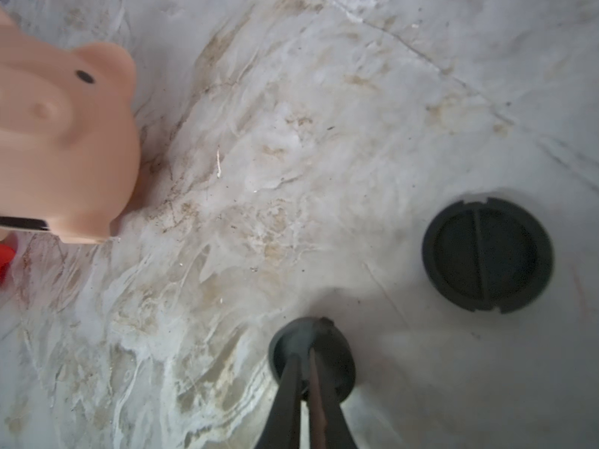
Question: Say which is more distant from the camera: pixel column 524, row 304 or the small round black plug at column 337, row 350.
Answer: small round black plug at column 337, row 350

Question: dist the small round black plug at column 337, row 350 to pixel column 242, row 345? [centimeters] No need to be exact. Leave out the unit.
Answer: 6

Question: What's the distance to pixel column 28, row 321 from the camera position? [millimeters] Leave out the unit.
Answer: 263

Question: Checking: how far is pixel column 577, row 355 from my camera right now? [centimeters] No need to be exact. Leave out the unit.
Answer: 7

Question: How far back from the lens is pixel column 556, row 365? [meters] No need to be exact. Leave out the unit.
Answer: 0.08

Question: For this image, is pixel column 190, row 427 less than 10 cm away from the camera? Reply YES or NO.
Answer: NO.

